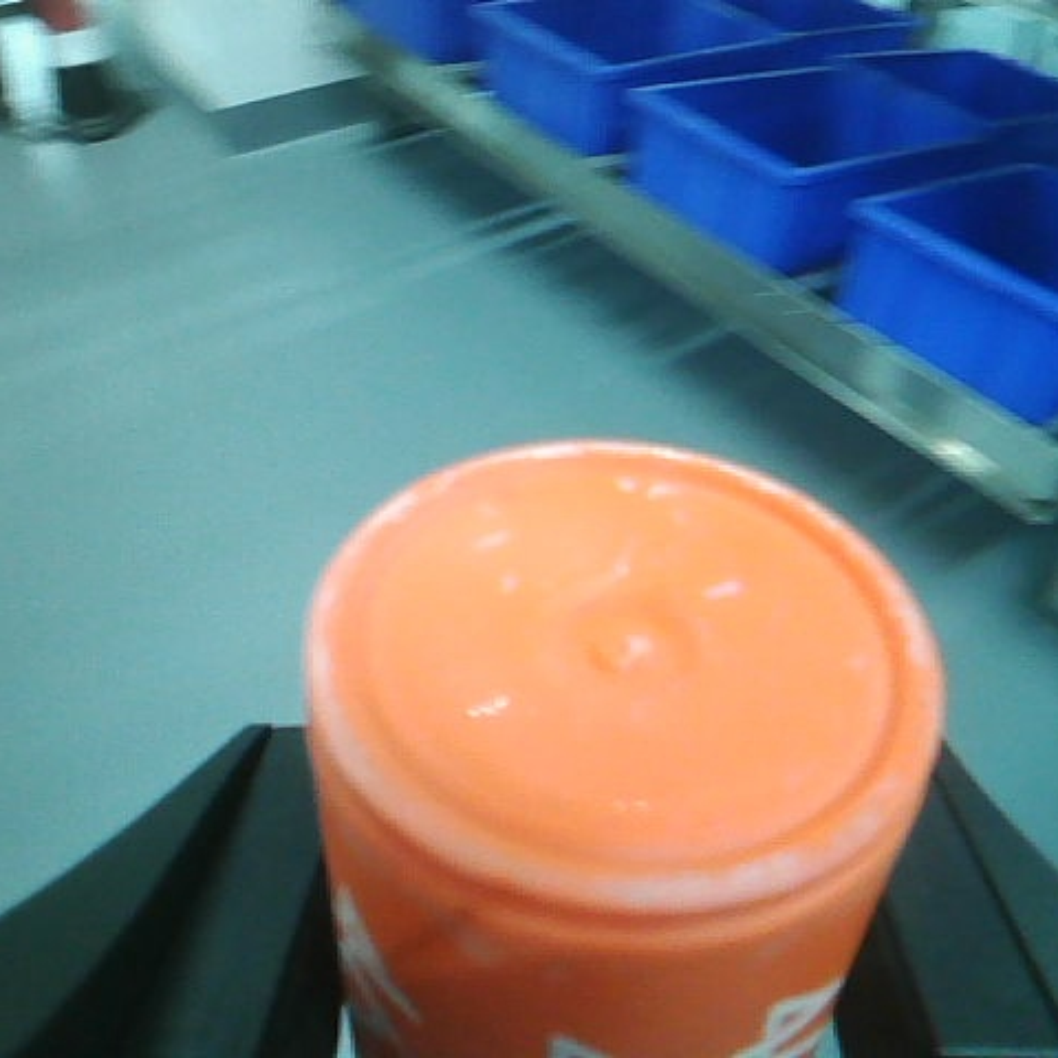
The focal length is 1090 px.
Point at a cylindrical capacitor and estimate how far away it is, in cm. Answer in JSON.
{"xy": [622, 660], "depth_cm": 9.0}
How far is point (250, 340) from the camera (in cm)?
198.3
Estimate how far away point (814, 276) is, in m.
1.63
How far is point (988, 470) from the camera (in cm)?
140.3
